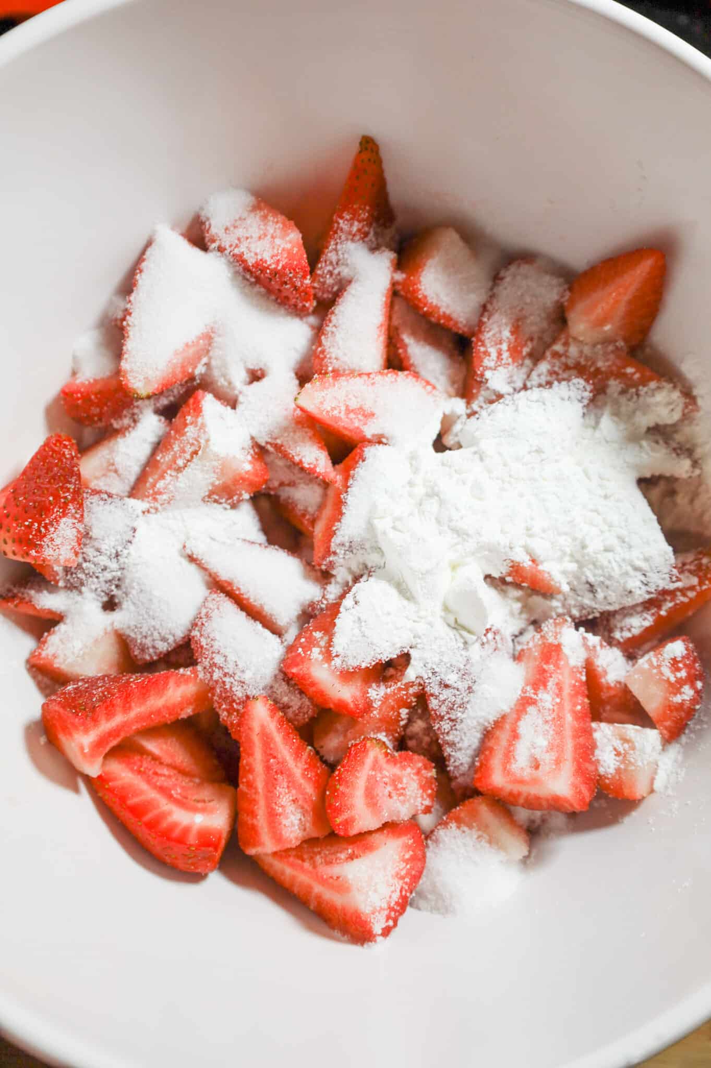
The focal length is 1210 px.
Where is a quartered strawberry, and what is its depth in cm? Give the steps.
Position in the image: (542, 732)
Edge pixels: (532, 808), (559, 619)
Size in pixels = sqrt((559 - 532)^2 + (808 - 619)^2) = 191 px
Physical size ≈ 3.6 cm
Depth = focal length * physical size / size in pixels = 1210 * 3.6 / 191 = 22.8 cm
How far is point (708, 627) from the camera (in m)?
0.234
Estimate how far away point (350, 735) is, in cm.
23.8
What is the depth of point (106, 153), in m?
0.227
